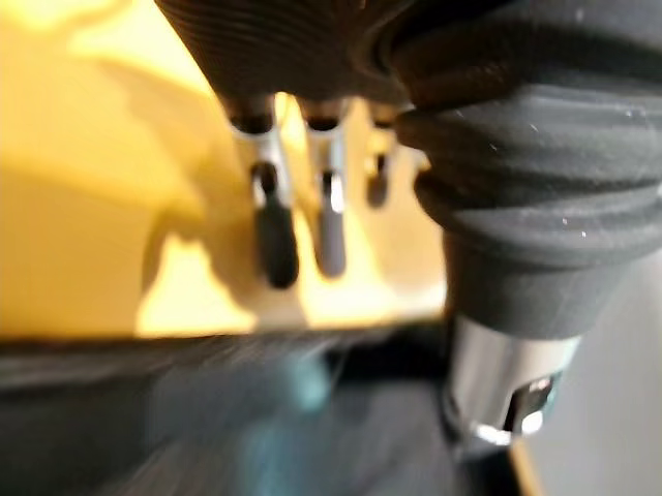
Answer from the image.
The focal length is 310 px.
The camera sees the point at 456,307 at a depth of 66 mm.
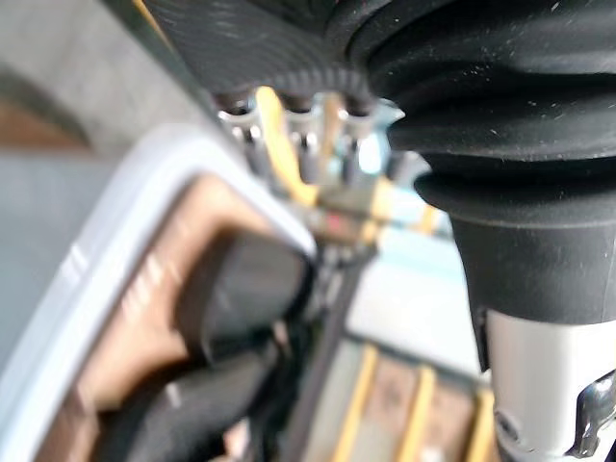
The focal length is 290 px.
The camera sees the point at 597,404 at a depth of 84 mm.
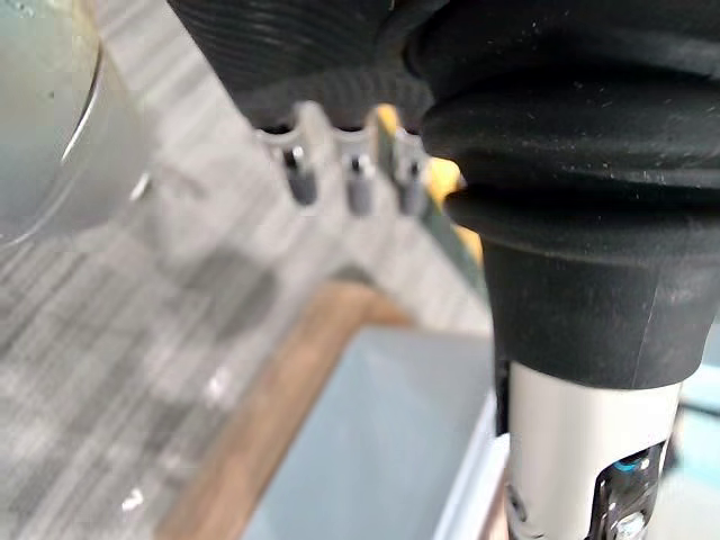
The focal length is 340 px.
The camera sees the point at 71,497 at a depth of 501 mm.
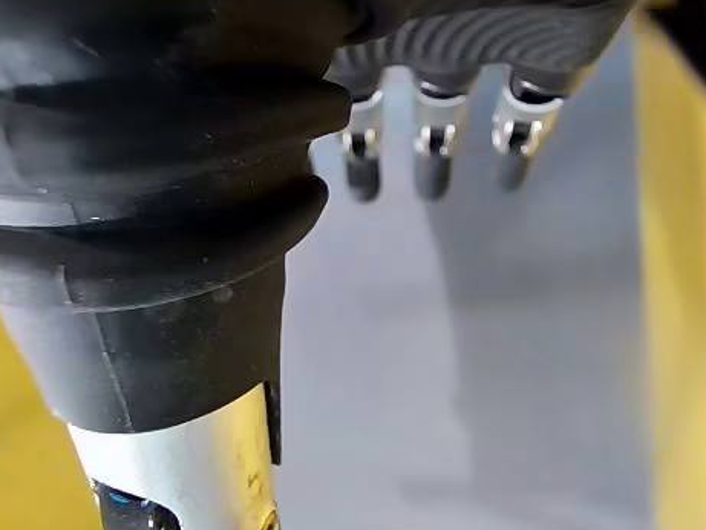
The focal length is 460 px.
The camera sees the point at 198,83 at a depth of 53 mm.
